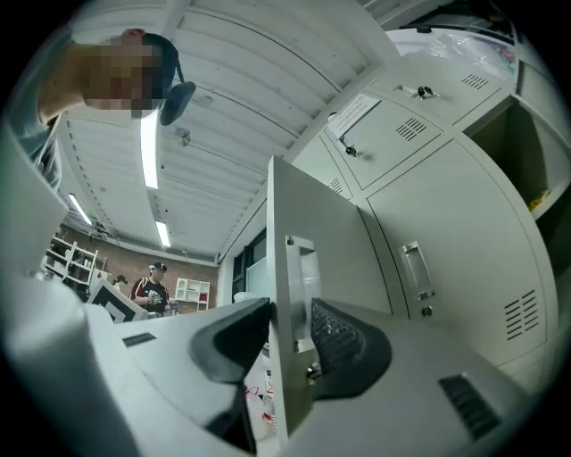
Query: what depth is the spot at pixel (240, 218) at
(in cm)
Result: around 283.9 centimetres
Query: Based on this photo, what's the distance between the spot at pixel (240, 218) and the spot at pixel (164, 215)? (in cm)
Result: around 178.6 centimetres
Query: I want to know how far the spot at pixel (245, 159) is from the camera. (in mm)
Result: around 1740 millimetres
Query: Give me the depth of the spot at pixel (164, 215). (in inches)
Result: around 94.4 inches
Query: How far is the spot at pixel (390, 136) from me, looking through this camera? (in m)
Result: around 0.271 metres
